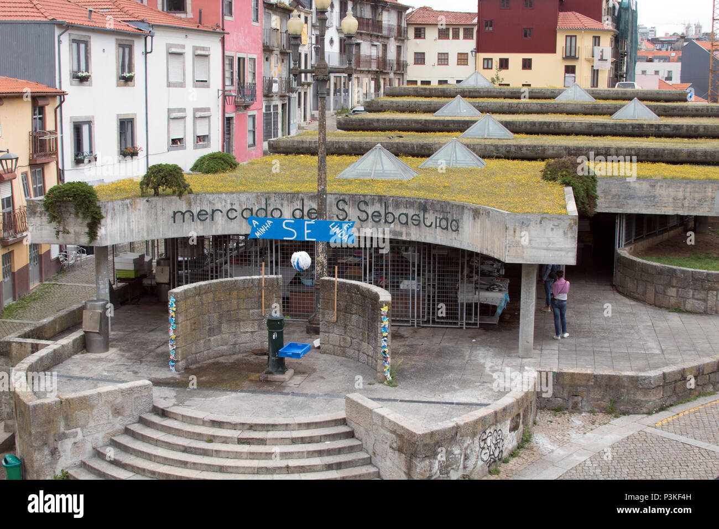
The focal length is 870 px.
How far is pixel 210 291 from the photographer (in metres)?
19.2

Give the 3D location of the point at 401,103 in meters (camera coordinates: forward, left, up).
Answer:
(40.28, -1.92, 7.41)

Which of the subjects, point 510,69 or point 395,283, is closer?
point 395,283

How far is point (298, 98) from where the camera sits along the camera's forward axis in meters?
66.4

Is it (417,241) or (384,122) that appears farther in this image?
(384,122)

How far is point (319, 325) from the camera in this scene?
2128 cm

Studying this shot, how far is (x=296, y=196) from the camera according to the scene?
883 inches

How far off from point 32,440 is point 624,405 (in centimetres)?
1142

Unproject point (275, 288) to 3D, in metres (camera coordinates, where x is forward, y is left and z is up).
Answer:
(19.83, 1.90, -0.55)

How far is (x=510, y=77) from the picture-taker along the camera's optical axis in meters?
68.9

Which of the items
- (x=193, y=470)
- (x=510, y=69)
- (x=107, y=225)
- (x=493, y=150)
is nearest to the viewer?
(x=193, y=470)

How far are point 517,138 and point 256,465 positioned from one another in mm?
20880

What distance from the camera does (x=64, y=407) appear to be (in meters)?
15.1

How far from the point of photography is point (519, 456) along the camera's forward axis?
627 inches

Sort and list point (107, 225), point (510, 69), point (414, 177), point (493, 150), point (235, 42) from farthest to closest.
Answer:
point (510, 69)
point (235, 42)
point (493, 150)
point (414, 177)
point (107, 225)

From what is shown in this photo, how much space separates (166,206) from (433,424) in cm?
1010

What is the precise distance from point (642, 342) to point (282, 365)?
8.60 meters

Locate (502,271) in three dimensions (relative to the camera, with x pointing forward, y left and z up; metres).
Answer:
(24.34, -3.98, -0.21)

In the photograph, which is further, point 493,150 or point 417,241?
point 493,150

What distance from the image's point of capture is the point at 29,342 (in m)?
20.0

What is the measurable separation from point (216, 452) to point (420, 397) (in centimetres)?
415

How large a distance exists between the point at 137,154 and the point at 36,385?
23522 mm

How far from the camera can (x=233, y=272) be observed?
24359 millimetres
